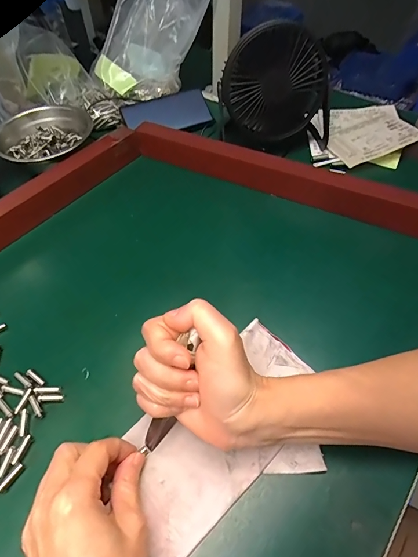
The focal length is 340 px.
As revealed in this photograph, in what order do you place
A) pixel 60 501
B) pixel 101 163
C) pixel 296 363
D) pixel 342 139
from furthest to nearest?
pixel 342 139, pixel 101 163, pixel 296 363, pixel 60 501

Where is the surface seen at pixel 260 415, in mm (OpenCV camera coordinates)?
(31, 82, 207)

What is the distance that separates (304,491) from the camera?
9.45 inches

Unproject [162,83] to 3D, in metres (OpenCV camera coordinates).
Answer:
(-0.073, -0.304, 0.533)

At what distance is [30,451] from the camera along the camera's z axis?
0.265m

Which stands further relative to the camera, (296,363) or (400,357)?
(296,363)

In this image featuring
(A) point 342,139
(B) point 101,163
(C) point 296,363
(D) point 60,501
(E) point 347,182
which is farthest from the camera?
(A) point 342,139

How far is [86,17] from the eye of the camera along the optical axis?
2.073 ft

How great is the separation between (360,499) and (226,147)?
377 millimetres

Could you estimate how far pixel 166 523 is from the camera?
0.763ft

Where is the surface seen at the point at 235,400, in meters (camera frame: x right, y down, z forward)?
(0.016, 0.071, 0.201)

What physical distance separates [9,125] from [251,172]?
1.046 ft

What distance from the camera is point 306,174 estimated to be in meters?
0.391

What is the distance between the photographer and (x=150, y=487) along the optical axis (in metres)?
0.246

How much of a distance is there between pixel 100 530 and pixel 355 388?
17.1 cm

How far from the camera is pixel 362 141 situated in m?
0.466

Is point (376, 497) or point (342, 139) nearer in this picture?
point (376, 497)

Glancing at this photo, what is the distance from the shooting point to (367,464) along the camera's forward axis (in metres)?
0.243

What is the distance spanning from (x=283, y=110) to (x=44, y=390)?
0.408 meters

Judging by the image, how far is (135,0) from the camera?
1.591 ft

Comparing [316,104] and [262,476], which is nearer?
[262,476]
